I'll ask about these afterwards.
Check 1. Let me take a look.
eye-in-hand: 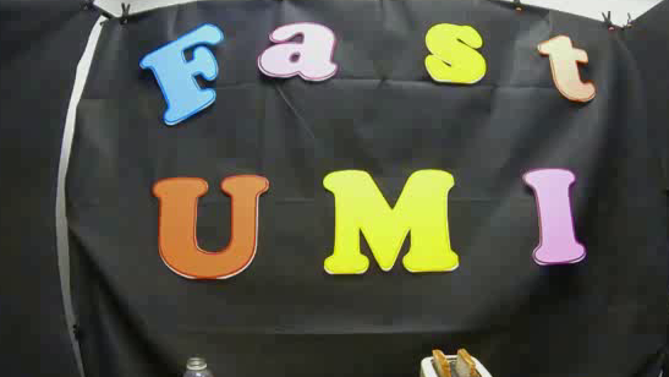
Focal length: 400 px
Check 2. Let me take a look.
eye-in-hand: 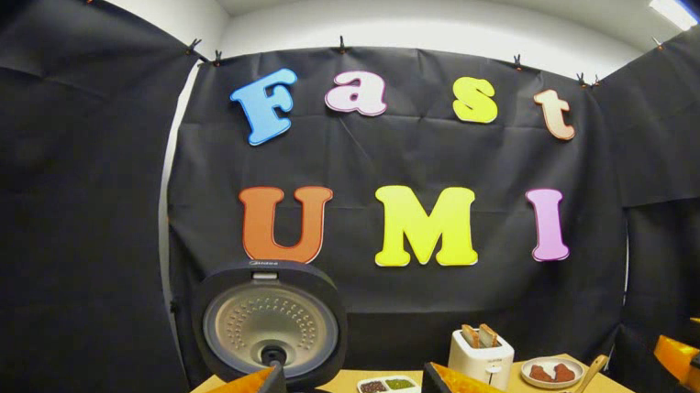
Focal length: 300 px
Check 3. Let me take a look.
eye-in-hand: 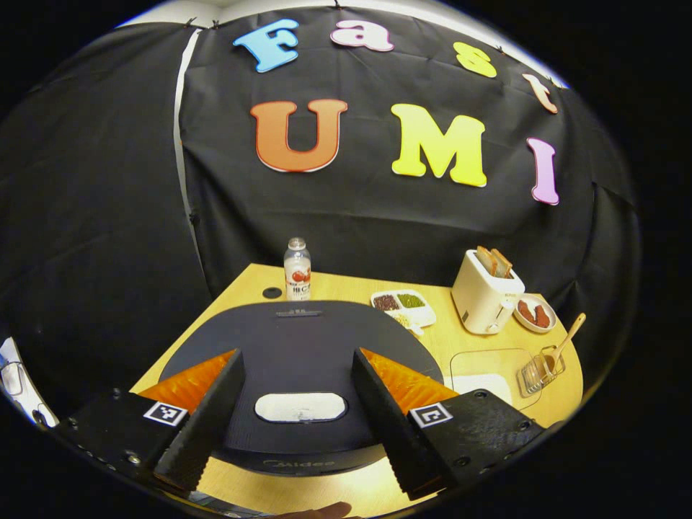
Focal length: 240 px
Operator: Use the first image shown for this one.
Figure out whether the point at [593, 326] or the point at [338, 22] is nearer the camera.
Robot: the point at [593, 326]
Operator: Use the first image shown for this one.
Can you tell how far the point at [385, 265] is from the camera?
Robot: 0.915 m
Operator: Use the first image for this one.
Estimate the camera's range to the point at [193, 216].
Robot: 0.951 m
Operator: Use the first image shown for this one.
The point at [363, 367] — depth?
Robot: 0.842 m
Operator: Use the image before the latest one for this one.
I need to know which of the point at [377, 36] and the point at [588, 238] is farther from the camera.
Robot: the point at [377, 36]
